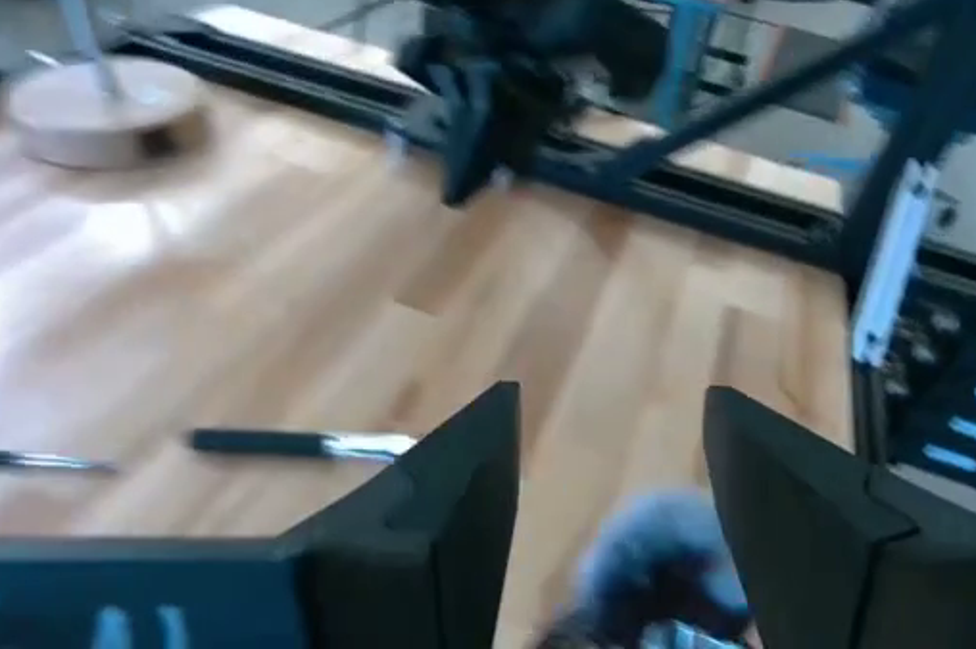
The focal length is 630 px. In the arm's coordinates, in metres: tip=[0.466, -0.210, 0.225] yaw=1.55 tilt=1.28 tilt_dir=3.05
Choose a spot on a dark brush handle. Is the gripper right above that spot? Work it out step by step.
Dark brush handle: at (275, 444)
Going straight down, the gripper lands: below the image
Offset right in the image ≈ -0.119 m
Offset up in the image ≈ 0.136 m
Image right, in the arm's axes = (cos(yaw), sin(yaw)) = (cos(1.55), sin(1.55)) = (0.021, 1.000)
Image up, in the arm's axes = (-sin(yaw), cos(yaw)) = (-1.000, 0.021)
Move = offset right × image right + offset up × image up = -0.119 × (0.021, 1.000) + 0.136 × (-1.000, 0.021) = (-0.138, -0.116) m
New position = tip + move = (0.466, -0.210) + (-0.138, -0.116) = (0.328, -0.326) m
Distance to move = √((-0.138)² + (-0.116)²) = 0.180 m
Lined up (within 0.02 m)? 0.180 ≥ 0.02, so no
